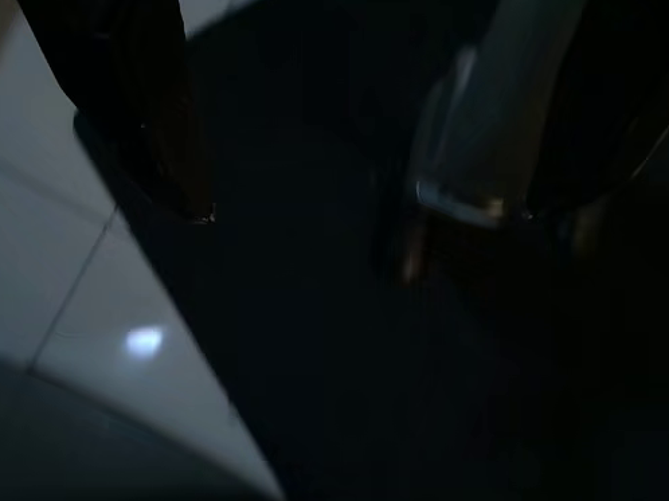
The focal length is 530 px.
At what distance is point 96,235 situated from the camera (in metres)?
0.71

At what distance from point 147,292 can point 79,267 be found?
104 millimetres

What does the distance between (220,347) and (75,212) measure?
0.28 metres

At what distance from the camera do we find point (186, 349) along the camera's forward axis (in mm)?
666

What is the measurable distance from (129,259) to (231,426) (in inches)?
9.93

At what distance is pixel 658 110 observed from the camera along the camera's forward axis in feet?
0.25

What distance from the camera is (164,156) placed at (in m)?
0.09

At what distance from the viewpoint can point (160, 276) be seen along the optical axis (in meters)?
0.68

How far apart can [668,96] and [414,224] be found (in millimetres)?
572

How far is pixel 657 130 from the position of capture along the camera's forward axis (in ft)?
0.27

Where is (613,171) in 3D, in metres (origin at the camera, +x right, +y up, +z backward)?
(0.046, 0.013, -0.090)

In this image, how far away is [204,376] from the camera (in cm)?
65.8

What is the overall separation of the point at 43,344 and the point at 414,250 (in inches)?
19.44

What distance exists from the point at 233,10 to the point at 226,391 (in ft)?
1.71

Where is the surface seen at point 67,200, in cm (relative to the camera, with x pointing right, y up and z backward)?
(-36.7, 6.9, -73.0)

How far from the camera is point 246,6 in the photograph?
0.76 m

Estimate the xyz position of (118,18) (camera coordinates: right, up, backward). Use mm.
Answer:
(-27, 30, -69)

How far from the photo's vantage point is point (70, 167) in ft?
2.44
